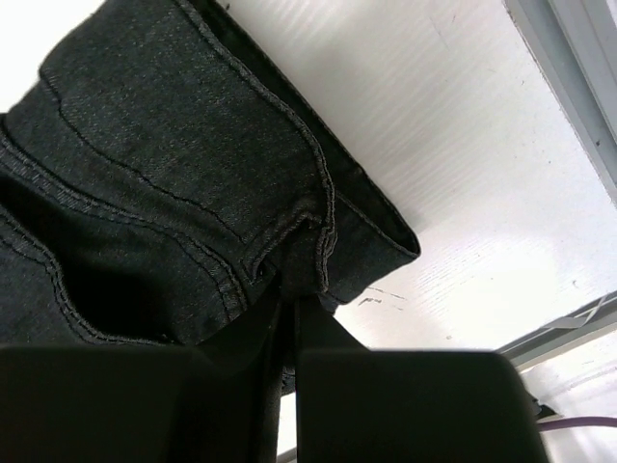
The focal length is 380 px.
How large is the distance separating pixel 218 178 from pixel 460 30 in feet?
0.374

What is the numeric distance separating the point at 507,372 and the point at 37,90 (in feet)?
0.578

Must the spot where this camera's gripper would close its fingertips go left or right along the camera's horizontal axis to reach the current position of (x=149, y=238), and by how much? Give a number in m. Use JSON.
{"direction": "left", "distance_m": 0.068}

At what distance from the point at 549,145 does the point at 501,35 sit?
2.56 inches

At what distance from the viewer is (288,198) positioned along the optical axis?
0.163m

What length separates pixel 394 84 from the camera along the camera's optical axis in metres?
0.160

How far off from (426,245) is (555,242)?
0.272 ft

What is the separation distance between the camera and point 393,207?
0.630 feet

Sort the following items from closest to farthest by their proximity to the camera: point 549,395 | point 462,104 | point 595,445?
point 462,104 < point 549,395 < point 595,445

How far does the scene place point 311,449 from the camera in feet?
0.094

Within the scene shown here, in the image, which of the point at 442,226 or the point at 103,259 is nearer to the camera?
the point at 103,259

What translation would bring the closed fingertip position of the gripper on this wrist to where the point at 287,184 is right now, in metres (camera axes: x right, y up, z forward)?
(-0.003, 0.039, 0.012)

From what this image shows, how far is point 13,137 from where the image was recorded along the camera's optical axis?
0.150m

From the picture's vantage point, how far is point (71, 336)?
0.191m

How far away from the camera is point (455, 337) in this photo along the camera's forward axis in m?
0.287

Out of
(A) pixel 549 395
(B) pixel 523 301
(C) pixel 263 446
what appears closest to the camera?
(C) pixel 263 446

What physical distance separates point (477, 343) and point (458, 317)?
0.145 ft

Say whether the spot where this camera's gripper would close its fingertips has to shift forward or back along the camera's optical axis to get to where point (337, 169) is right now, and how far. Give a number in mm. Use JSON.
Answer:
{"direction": "forward", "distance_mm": 28}

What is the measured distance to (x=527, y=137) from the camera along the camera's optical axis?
181 mm

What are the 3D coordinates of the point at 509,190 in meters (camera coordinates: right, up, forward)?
(0.108, 0.025, 0.201)

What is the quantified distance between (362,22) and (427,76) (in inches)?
1.43

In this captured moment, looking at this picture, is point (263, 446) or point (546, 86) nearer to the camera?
point (263, 446)

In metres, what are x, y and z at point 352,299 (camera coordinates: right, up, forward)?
(0.025, -0.036, 0.218)

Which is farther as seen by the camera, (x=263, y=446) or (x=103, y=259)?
(x=103, y=259)

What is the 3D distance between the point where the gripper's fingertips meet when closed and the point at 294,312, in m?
0.047

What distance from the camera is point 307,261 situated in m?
0.145

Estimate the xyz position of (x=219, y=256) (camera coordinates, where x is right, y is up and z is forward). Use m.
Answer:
(-0.042, -0.009, 0.177)
